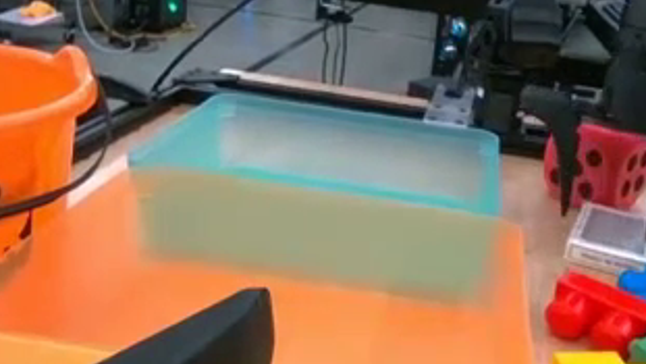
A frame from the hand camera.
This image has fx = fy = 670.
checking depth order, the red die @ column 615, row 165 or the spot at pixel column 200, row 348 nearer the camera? The spot at pixel column 200, row 348.
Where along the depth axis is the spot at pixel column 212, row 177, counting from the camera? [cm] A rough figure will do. About 45 cm from the camera.
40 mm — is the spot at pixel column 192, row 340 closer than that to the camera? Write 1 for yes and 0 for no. 0
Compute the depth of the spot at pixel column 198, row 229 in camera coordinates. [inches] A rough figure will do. I'd say 18 in.
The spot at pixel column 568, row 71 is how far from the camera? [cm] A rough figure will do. Somewhere near 103 cm.
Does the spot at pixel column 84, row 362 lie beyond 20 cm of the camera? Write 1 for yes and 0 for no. 1
